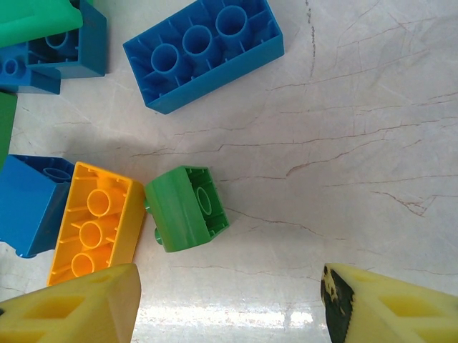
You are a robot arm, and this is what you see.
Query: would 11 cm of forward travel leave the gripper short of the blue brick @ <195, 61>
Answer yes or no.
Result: No
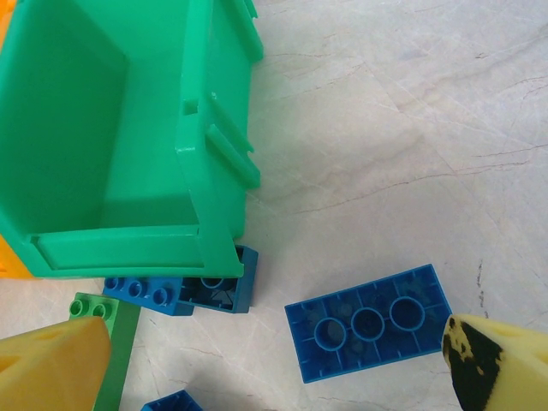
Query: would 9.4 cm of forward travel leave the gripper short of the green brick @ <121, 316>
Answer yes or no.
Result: No
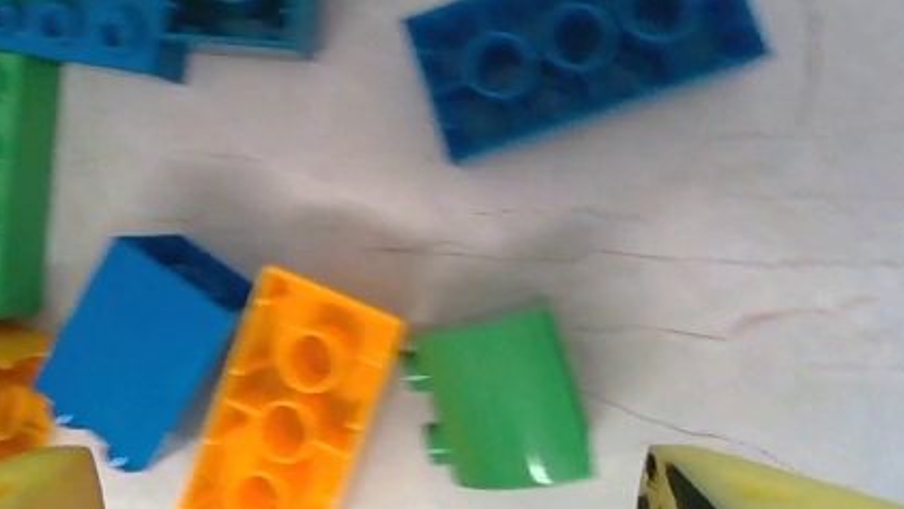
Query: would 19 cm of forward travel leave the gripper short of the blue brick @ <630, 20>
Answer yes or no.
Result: No
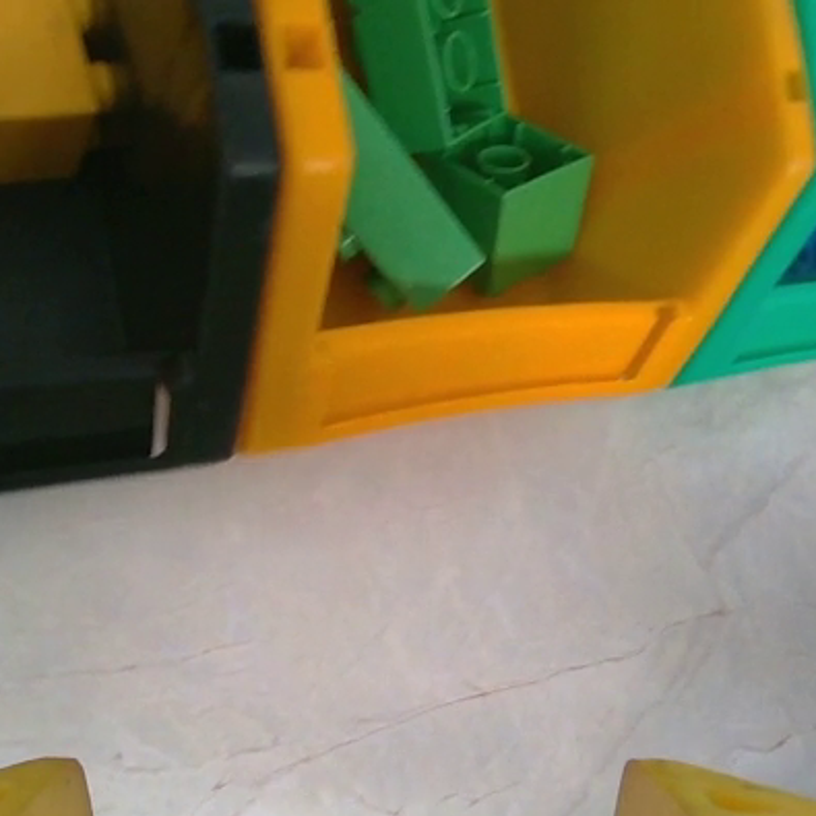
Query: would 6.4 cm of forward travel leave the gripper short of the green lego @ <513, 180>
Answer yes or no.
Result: Yes
